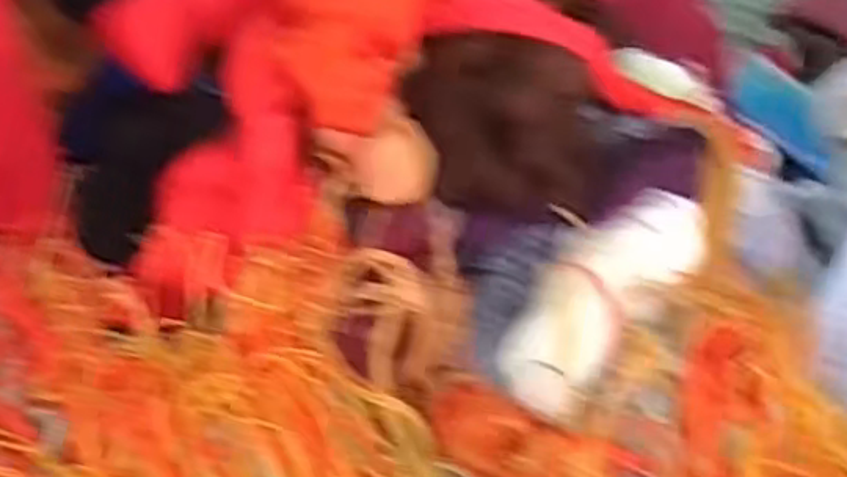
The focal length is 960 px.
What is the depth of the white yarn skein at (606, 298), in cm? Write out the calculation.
Opposite edges: (679, 195), (511, 396)
Actual span ~ 16.2 cm
Span in the image = sqrt((679 - 511)**2 + (396 - 195)**2) = 262 px
Distance = focal length * actual span / span in the image = 960 * 16.2 / 262 = 59.4 cm
